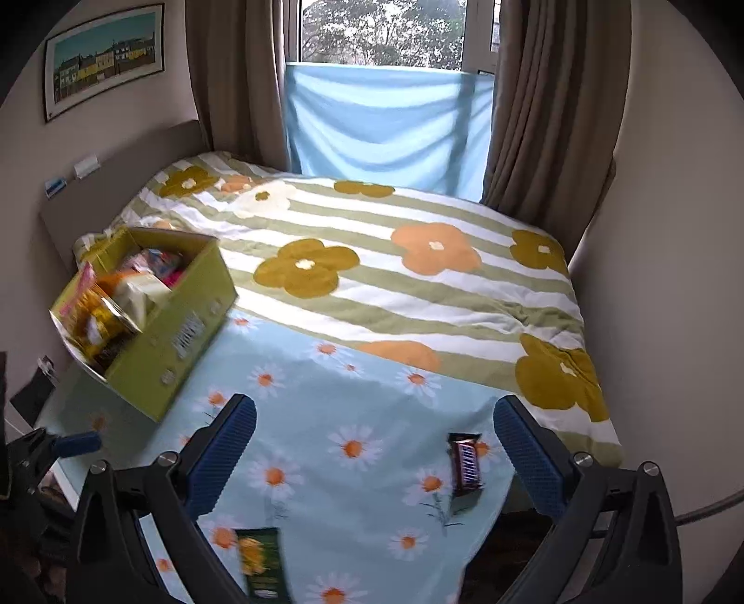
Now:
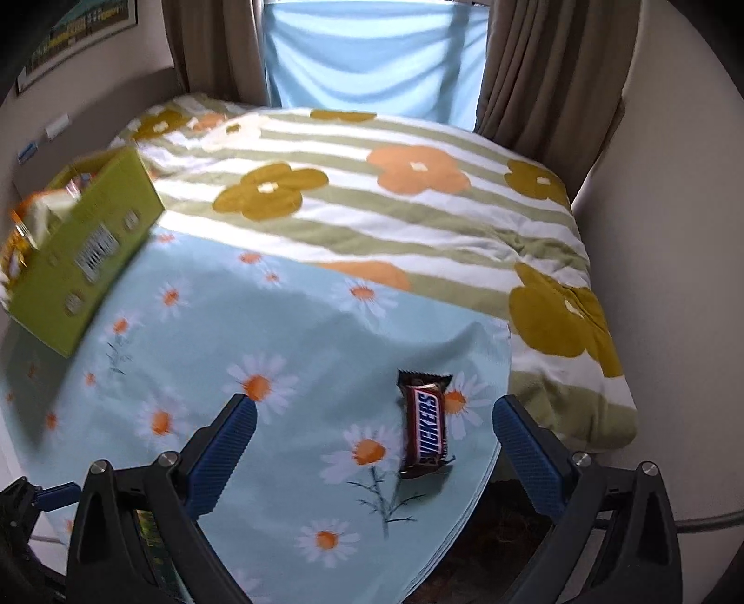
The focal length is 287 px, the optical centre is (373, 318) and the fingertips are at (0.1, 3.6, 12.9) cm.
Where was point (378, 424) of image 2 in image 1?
[436, 466]
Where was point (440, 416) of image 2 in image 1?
[475, 459]
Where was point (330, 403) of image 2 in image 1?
[405, 455]
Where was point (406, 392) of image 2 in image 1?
[453, 445]
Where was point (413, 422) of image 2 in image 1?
[459, 463]
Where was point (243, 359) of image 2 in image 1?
[340, 429]
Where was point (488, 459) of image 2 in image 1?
[506, 482]
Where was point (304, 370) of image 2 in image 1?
[386, 435]
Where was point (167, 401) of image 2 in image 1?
[279, 461]
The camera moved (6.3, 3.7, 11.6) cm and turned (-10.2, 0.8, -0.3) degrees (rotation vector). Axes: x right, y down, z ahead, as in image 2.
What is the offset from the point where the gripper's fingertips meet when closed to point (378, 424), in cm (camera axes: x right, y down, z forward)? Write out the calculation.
Same point in image 1: (436, 466)
Lens distortion: too large to triangulate
Estimated depth ≈ 19.6 cm
Right of the camera ≈ 0.3 cm
Down from the camera ≈ 7.6 cm
Offset = (right, down, depth) - fingertips = (0.3, 7.6, 19.6) - (0.1, 3.6, 12.9) = (0.2, 4.0, 6.7) cm
Would closing now pinch that exact spot? no
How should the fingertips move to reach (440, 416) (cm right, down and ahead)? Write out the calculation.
Same point in image 1: (475, 459)
Lens distortion: too large to triangulate
Estimated depth ≈ 18.6 cm
Right of the camera ≈ 4.6 cm
Down from the camera ≈ 6.7 cm
Offset = (right, down, depth) - fingertips = (4.6, 6.7, 18.6) - (0.1, 3.6, 12.9) = (4.5, 3.1, 5.7) cm
Would closing now pinch that exact spot? no
